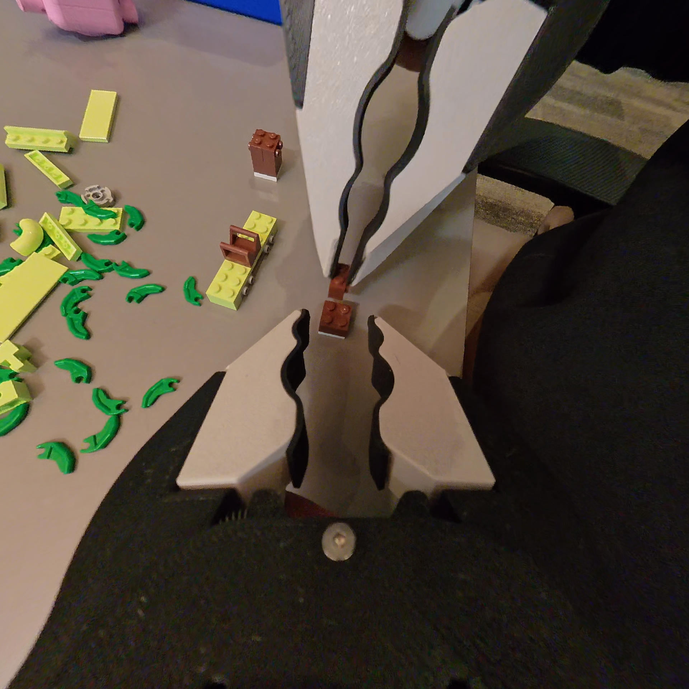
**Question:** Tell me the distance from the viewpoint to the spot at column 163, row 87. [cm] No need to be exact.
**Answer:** Approx. 22 centimetres

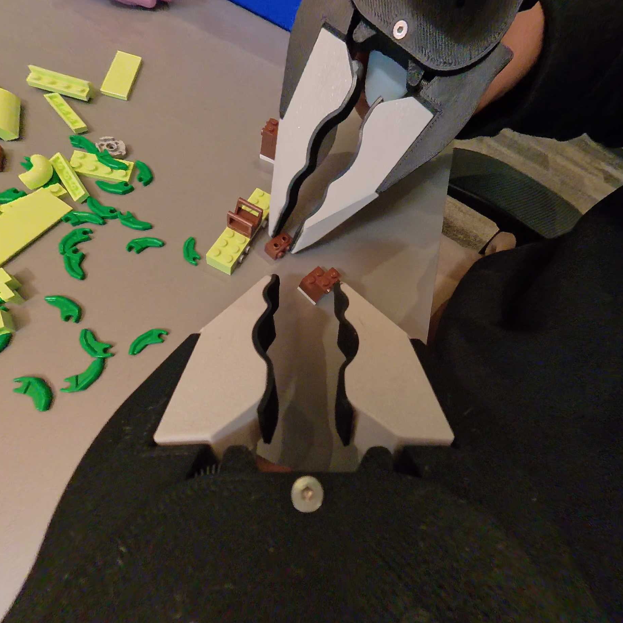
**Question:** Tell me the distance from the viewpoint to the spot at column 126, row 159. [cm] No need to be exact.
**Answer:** Approx. 18 centimetres

